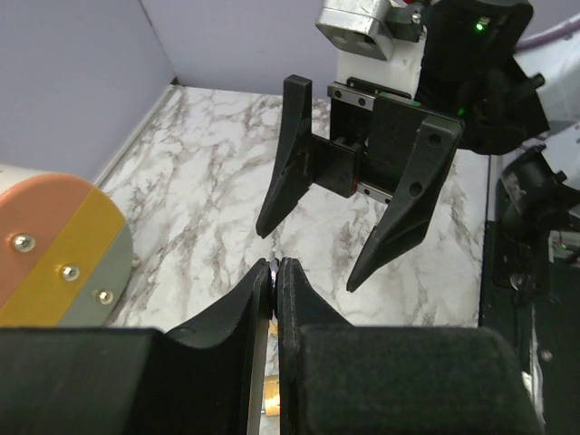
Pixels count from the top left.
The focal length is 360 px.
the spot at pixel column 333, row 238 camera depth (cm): 58
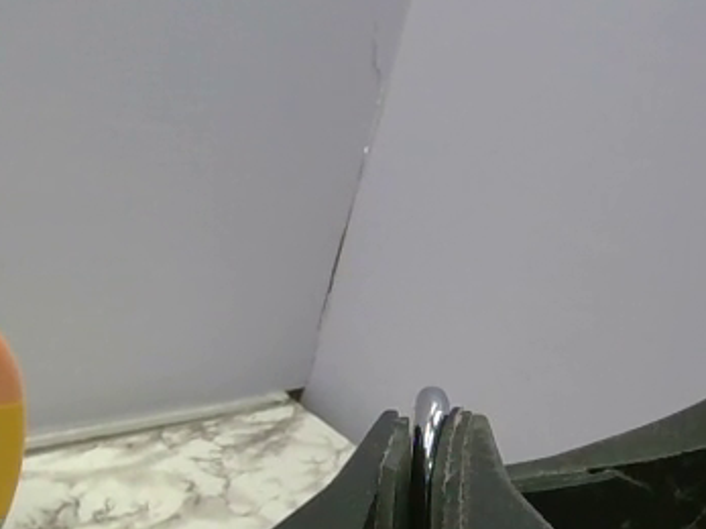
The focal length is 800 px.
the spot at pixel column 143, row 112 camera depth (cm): 73
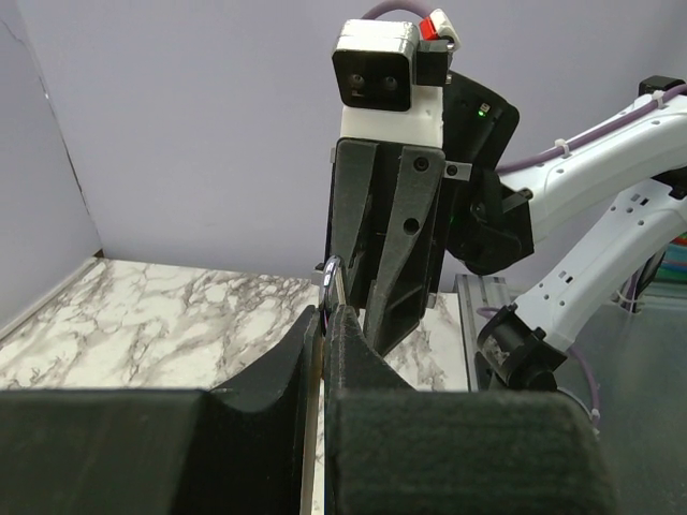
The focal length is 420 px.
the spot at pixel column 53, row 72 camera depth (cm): 71
